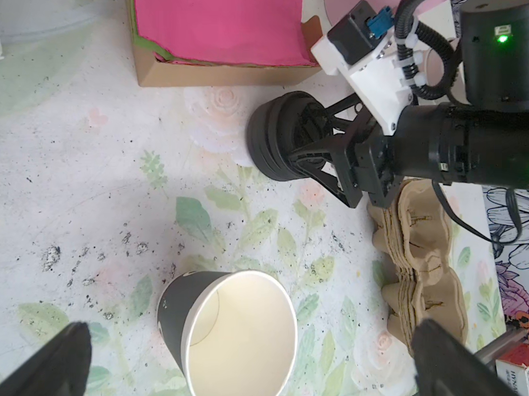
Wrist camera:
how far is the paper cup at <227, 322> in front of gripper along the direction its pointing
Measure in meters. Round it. 0.15
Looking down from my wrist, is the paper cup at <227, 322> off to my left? Yes.
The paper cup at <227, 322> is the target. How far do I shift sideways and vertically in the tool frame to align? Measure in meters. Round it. left by 0.03, then down by 0.19
